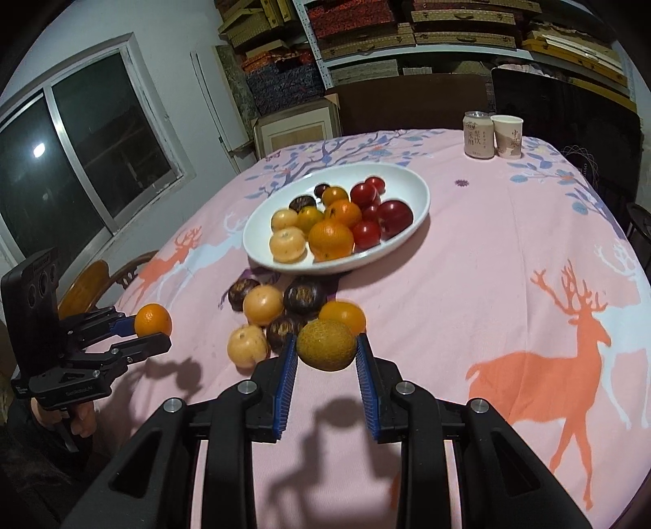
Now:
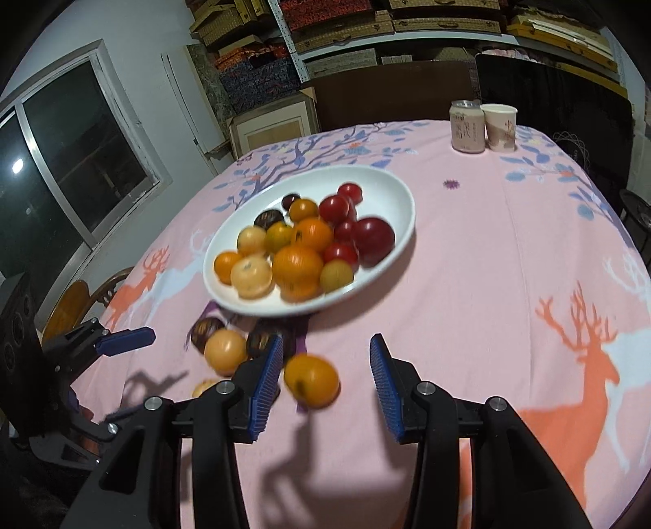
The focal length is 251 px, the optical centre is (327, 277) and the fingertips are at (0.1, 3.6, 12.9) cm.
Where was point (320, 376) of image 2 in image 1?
[351, 314]
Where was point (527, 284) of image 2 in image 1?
[523, 259]
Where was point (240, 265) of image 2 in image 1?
[278, 234]
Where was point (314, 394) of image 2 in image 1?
[343, 342]
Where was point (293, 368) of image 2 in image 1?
[326, 311]
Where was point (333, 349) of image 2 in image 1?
[360, 302]
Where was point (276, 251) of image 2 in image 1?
[307, 228]
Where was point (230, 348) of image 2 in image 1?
[267, 301]
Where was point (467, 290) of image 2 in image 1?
[472, 260]
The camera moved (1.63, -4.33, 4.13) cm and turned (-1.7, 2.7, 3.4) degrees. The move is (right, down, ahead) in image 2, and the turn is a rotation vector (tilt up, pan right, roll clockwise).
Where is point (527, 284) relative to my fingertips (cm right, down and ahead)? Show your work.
Match in image 1: (523, 259)
Lens distortion: too large to triangulate
Depth by eye ≈ 17.3 cm
Right of the camera ≈ 17.9 cm
Down from the camera ≈ 0.6 cm
From the fingertips = (right, down, depth) - fingertips = (17.9, 0.6, 17.3) - (0.1, 3.6, 12.9) = (17.8, -3.0, 4.4) cm
Between the fingers? no
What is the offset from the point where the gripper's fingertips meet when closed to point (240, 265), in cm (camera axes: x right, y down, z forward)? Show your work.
Match in image 1: (278, 234)
Lens distortion: small
Without the rotation = (278, 234) rotated by (1.7, -2.7, -3.4) degrees = (263, 229)
Shift in y = 229 - 265 = -36 px
Pixels from centre = 229 - 277 = -48 px
Depth = (focal length · move down - pixels from centre · move ahead) / shift = (251 · (-4.33) - (-48) · 4.13) / (-36) = (-1086.83 - (-198.24)) / (-36) = -888.59 / (-36) = 24.7 cm
Right of the camera ≈ -9.0 cm
Down from the camera ≈ -1.2 cm
From the fingertips = (right, down, depth) - fingertips = (-9.0, -1.2, 24.7) - (0.1, 3.6, 12.9) = (-9.1, -4.8, 11.8) cm
Between the fingers? no
